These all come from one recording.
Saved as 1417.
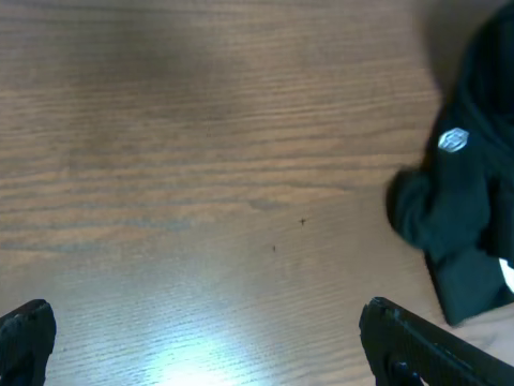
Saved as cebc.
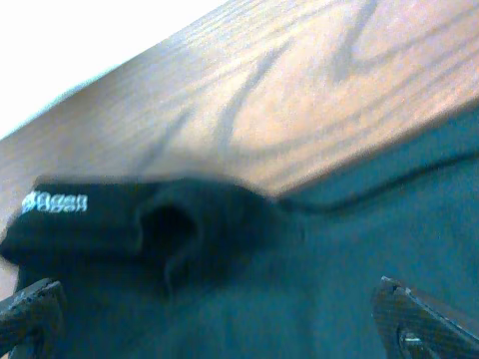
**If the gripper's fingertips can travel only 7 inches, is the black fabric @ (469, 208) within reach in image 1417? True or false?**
false

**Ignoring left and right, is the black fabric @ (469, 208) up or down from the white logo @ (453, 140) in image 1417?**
down

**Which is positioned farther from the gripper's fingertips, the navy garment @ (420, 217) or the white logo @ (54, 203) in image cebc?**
the navy garment

